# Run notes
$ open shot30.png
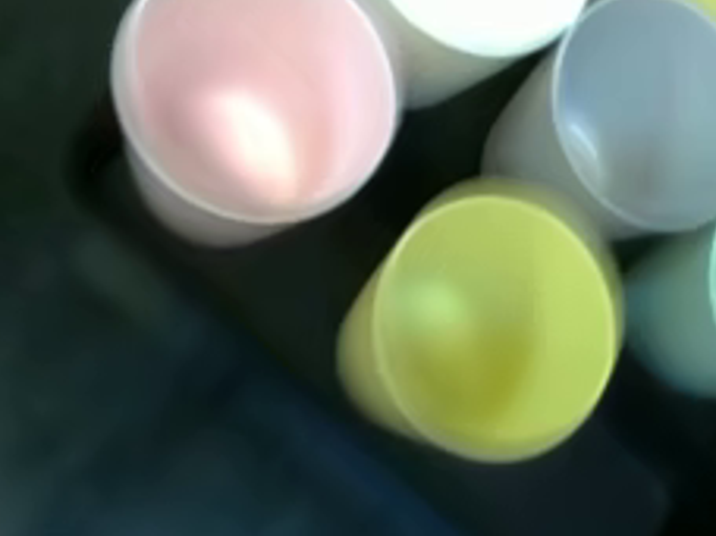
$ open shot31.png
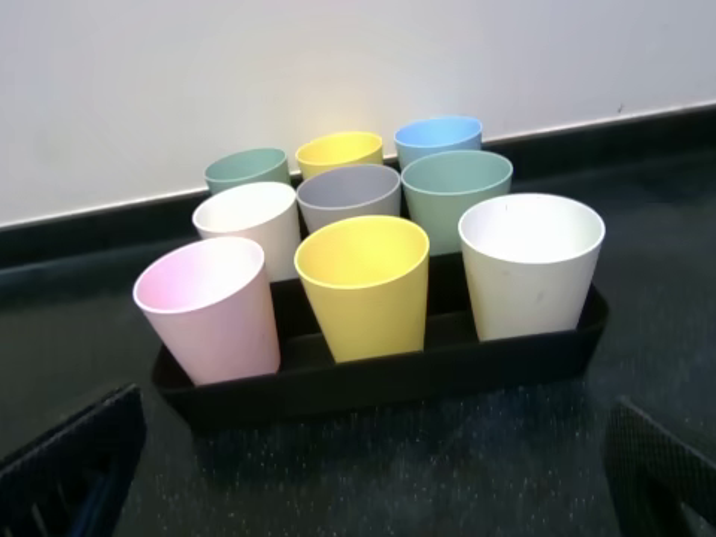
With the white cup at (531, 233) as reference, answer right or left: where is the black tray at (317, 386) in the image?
Left

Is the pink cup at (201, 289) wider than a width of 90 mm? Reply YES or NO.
NO

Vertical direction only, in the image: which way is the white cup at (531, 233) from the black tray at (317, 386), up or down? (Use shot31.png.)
Up

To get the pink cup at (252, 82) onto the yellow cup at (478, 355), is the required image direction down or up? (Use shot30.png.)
Down

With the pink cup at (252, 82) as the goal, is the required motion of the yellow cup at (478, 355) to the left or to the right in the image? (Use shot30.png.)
Left

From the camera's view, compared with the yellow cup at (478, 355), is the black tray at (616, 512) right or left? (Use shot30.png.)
Right

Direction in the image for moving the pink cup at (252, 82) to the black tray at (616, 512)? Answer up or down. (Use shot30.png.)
Down

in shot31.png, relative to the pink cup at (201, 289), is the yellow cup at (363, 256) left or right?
Right

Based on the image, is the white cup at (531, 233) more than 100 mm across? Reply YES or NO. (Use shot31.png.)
NO

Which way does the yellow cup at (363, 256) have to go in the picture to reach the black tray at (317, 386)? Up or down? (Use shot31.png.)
Down

